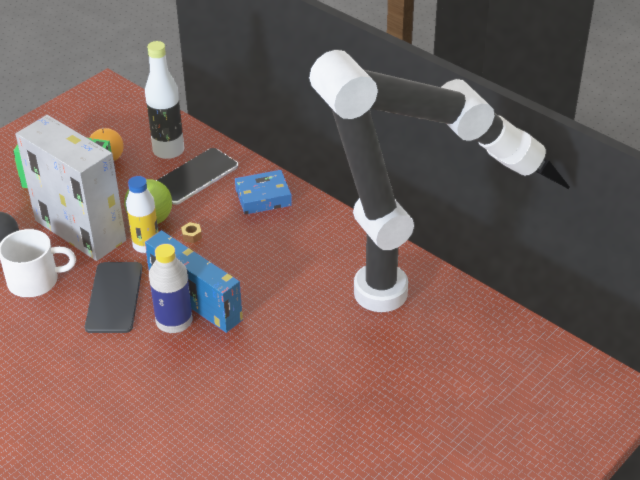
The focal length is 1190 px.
Could you estimate how far point column 402, row 112 is from the camera? No need to be exact. Answer: 6ft.
Could you estimate how far the bottle seen at column 170, row 291 is from the camera? No need to be exact. Answer: 6ft.
Could you estimate how far the phone seen at column 197, row 174 is from the camera? No need to be exact. Answer: 7ft.
